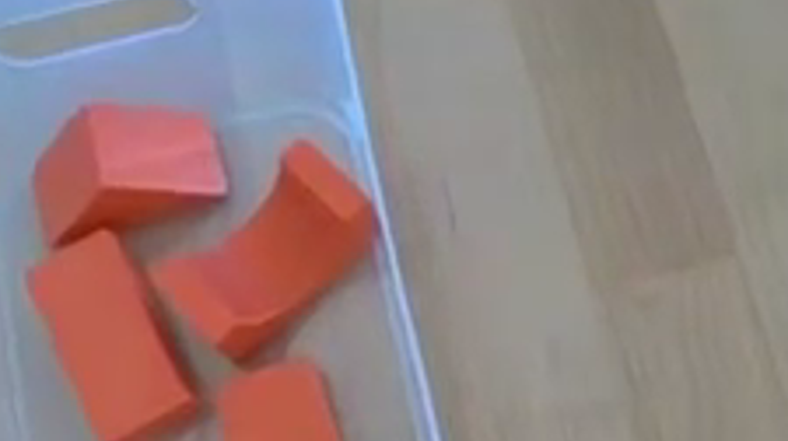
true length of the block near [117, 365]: 6 centimetres.
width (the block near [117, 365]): 3 centimetres.
